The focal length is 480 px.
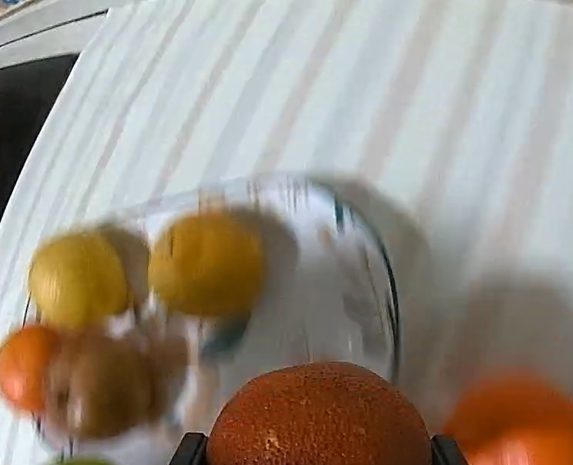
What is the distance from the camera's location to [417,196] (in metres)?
0.23

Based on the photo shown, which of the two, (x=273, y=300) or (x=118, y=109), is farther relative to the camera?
(x=118, y=109)

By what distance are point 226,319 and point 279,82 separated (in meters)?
0.16

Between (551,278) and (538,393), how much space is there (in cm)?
6.8

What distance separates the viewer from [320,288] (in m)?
0.23

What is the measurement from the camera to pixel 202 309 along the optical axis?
0.725 feet

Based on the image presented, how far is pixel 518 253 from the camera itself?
0.20m

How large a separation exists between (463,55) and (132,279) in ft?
0.80

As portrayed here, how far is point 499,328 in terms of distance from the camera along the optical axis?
196 millimetres

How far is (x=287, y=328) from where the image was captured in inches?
9.32

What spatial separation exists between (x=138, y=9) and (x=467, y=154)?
36.8cm

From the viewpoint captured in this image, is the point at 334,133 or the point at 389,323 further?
the point at 334,133

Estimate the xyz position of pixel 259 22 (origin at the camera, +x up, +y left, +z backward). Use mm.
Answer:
(160, 22, -336)

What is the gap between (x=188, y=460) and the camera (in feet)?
0.31

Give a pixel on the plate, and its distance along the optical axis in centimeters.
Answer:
[367,277], 21.0 centimeters

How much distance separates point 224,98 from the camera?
32.4cm

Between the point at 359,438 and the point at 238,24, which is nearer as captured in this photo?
the point at 359,438

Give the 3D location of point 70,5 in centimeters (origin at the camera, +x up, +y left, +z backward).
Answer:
(28.2, 25.5, -48.1)
